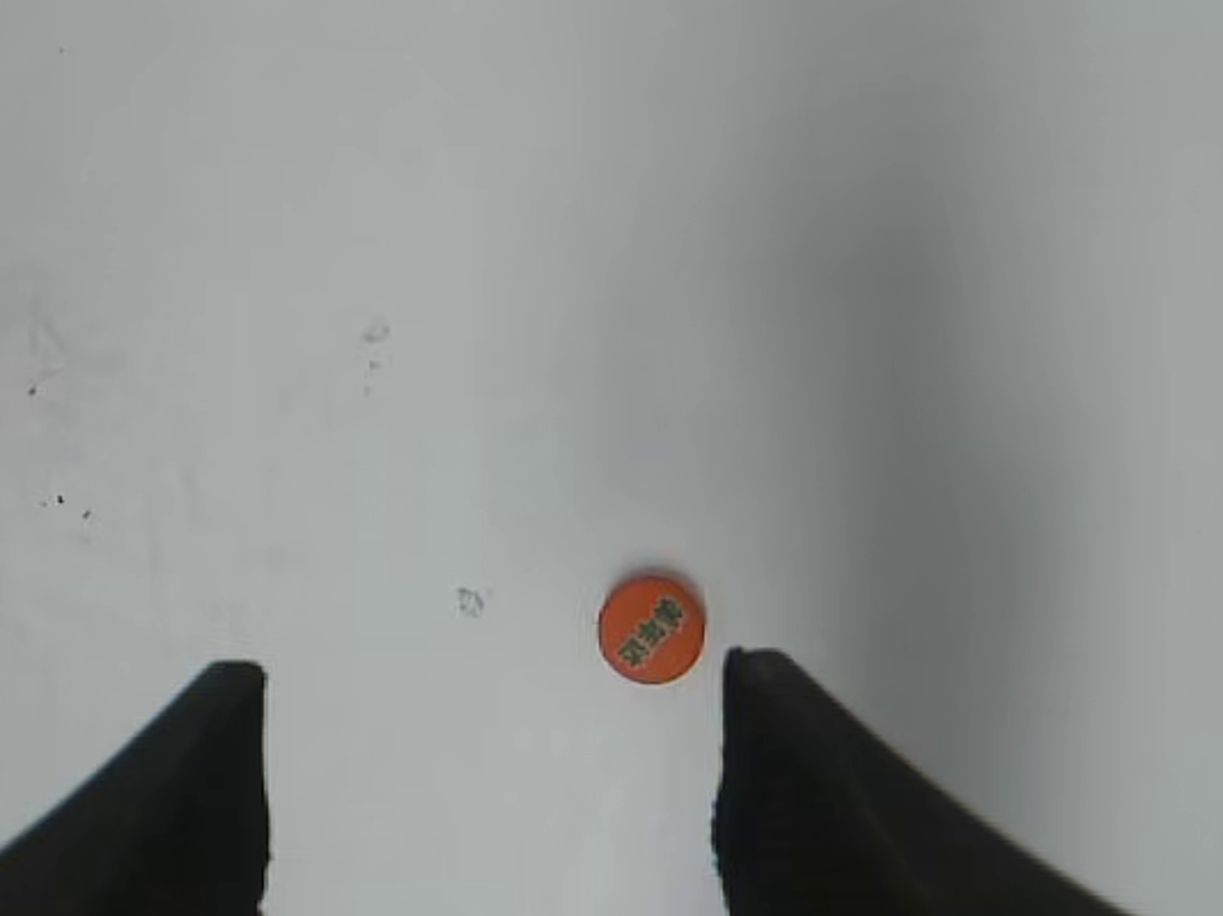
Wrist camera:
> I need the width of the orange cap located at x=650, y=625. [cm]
2.9 cm
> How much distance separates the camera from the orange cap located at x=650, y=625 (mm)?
304 mm
